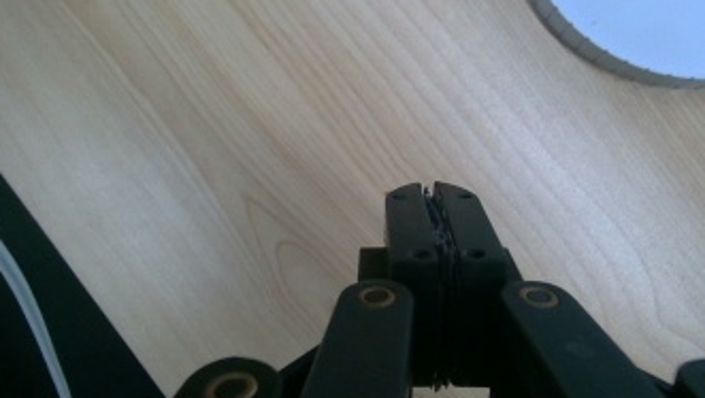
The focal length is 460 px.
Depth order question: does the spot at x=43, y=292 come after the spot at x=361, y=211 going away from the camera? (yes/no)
Yes
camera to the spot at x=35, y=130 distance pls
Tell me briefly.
That's 26.1 cm.
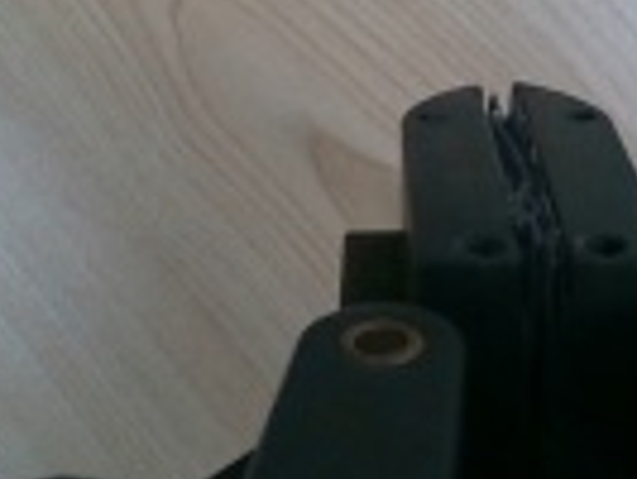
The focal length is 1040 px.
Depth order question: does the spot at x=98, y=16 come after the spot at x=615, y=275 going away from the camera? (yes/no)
Yes
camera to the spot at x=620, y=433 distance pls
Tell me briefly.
That's 8.3 cm.
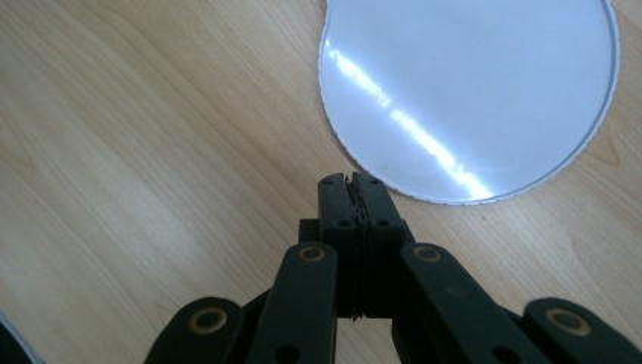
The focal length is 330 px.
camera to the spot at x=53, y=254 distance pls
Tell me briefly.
That's 24.4 cm.
